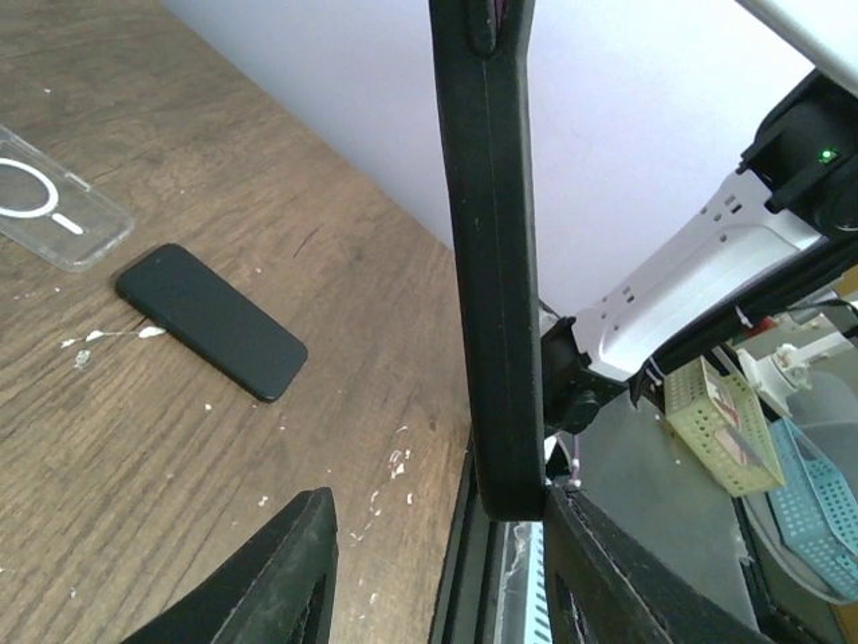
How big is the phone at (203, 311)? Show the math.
Actual size ≈ 14.7 cm
Opposite edges: (138, 262), (292, 378)
Size in pixels = √((292 - 138)² + (378 - 262)²) = 193 px
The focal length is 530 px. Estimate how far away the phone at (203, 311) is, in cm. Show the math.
Depth = focal length · actual size / size in pixels = 530 · 14.7 / 193 = 40.4 cm
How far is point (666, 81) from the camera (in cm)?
63.5
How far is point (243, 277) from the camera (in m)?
0.471
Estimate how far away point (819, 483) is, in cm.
104.2
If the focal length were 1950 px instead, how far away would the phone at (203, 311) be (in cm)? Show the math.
Depth = focal length · actual size / size in pixels = 1950 · 14.7 / 193 = 148.5 cm
